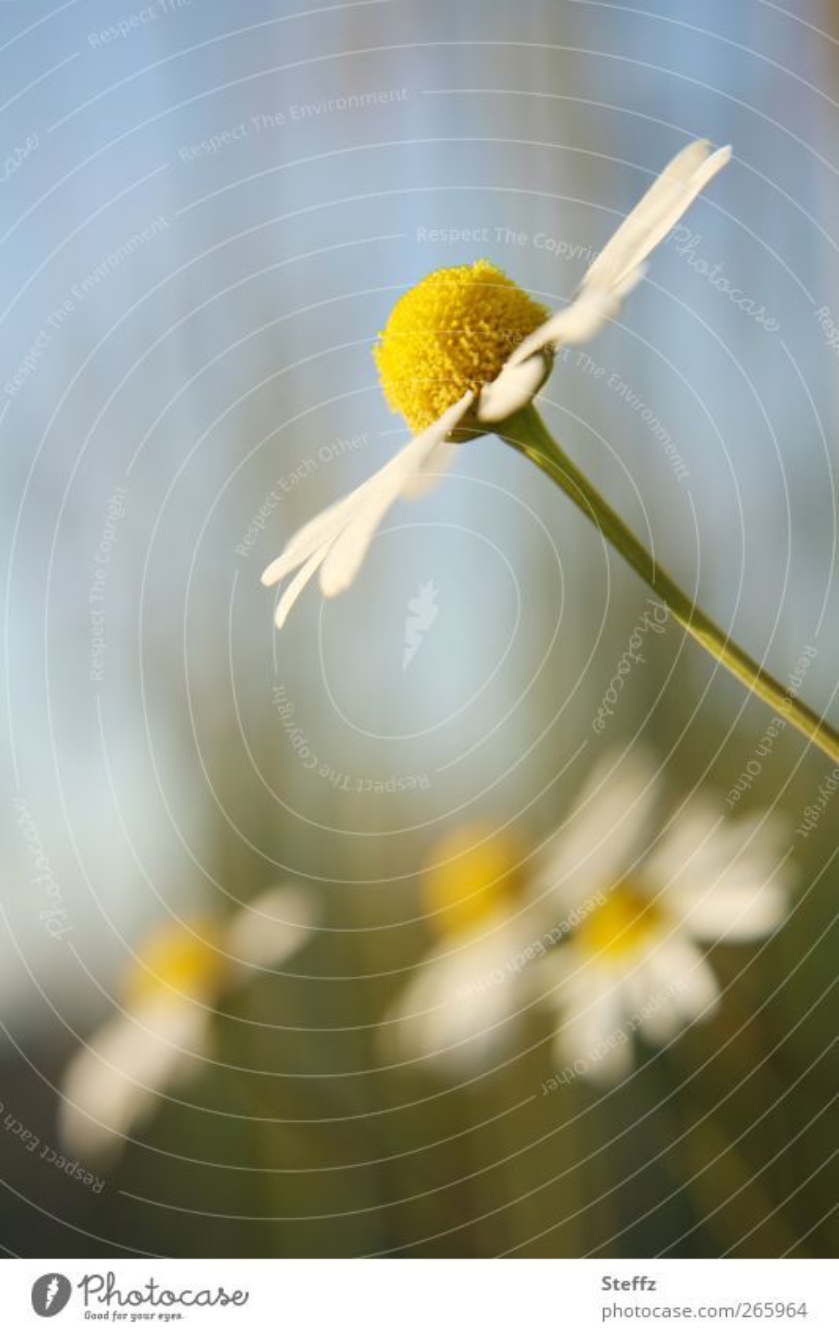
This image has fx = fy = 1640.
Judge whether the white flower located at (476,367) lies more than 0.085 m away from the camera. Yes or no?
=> No
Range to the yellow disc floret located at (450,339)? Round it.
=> About 0.07 m
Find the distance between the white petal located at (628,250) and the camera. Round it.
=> About 0.07 m
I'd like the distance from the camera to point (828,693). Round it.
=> About 0.08 m
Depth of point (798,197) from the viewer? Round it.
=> About 0.08 m
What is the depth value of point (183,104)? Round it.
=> About 0.08 m
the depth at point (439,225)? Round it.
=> About 0.08 m
